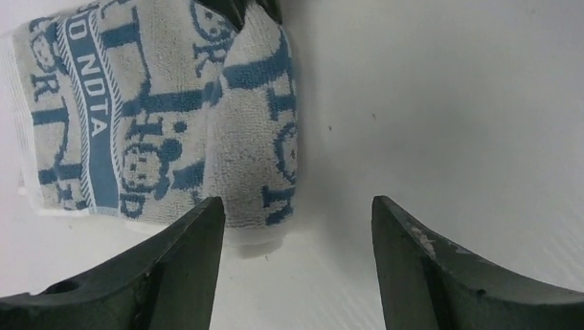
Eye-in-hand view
The spot at pixel (9, 165) is farther from the camera than the spot at pixel (338, 89) by 6.2 inches.
distance from the spot at pixel (540, 40) to the spot at pixel (418, 278) is roughly 3.8 inches
The range from the camera to the spot at pixel (92, 233) is 10.6 inches.
The scene depth at the spot at pixel (571, 84) is 5.0 inches.
In camera coordinates, the spot at pixel (72, 262) has a depth of 11.2 inches.
Comparing the spot at pixel (540, 40) and the spot at pixel (418, 278), the smaller distance from the camera belongs to the spot at pixel (418, 278).
